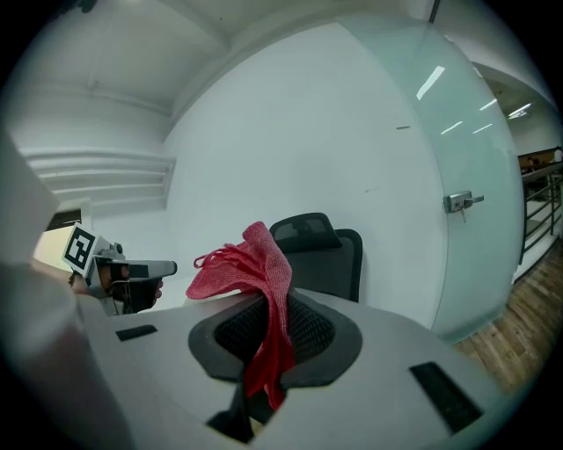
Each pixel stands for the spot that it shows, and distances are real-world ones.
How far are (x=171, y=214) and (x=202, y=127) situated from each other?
42.63 inches

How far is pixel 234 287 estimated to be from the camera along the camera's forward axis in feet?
0.328

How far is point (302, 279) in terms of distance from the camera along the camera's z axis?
2.154 feet

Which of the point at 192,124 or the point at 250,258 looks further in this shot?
the point at 192,124

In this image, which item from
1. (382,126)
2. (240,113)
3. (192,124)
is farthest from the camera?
(192,124)

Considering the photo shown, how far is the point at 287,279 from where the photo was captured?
3.85 inches

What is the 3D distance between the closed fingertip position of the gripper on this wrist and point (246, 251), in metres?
0.037

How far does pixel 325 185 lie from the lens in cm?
66.7

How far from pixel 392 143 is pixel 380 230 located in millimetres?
448

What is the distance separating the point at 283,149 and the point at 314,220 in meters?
0.468

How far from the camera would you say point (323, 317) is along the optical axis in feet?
0.204

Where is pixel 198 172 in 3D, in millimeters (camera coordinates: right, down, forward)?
(-770, -470, 1069)

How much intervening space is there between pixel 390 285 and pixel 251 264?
81.4cm

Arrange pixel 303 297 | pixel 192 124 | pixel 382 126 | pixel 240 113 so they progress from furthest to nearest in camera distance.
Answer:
pixel 192 124, pixel 240 113, pixel 382 126, pixel 303 297

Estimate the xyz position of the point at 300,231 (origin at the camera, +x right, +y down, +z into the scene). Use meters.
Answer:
(0.089, 0.039, 0.624)

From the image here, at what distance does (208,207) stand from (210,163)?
376 millimetres

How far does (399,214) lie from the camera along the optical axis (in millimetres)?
525

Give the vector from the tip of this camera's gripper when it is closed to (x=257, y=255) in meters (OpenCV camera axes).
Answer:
(-0.013, -0.027, -0.001)

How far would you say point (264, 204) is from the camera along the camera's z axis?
0.832 meters

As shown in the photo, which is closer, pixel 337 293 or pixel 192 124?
pixel 337 293

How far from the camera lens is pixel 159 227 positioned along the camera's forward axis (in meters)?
1.377

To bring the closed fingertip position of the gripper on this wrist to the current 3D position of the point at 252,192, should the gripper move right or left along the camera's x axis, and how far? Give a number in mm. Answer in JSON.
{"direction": "left", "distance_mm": 183}

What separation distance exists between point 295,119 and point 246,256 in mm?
870

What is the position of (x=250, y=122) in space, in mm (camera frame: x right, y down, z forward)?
(-223, -716, 798)

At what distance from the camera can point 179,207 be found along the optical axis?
50.41 inches

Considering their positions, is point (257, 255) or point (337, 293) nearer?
point (257, 255)

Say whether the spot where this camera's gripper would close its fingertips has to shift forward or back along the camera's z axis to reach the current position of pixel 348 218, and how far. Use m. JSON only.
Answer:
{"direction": "forward", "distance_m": 0.530}
